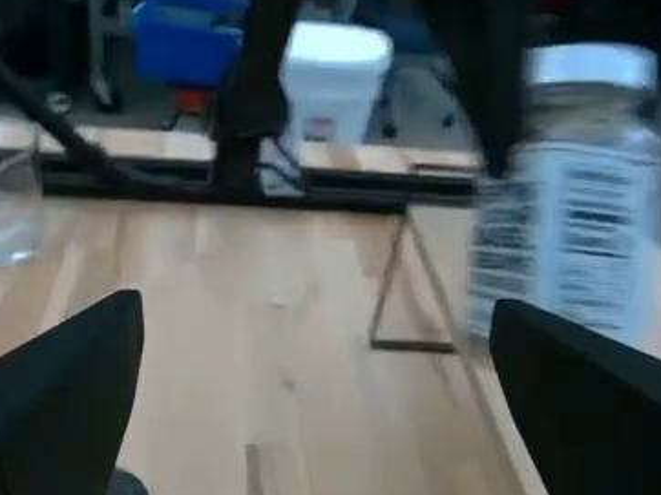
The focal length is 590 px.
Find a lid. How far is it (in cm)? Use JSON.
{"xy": [618, 66], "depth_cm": 18.5}
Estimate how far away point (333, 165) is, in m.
0.82
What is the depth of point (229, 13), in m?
2.19
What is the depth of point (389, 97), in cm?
315.1
